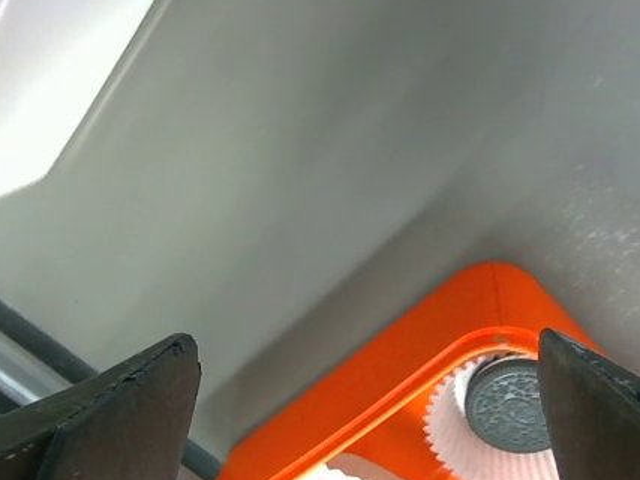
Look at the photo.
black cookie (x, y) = (511,410)
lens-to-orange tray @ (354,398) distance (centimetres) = 22
